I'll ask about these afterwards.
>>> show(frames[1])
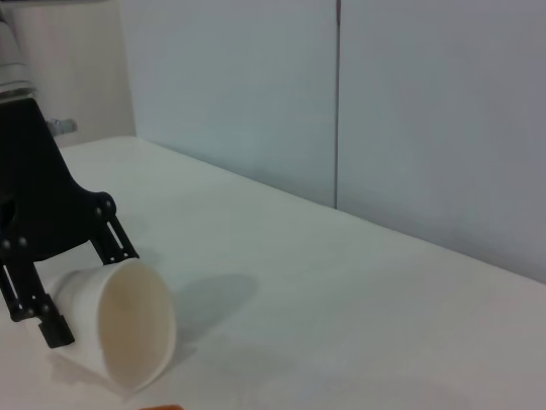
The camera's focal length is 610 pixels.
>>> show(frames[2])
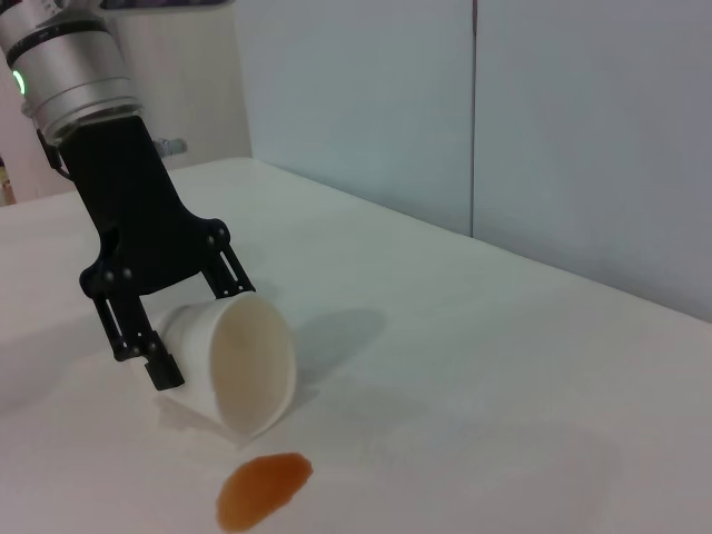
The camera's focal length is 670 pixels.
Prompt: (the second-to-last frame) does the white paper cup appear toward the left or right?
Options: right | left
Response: left

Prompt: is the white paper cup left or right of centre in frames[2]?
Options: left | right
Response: left

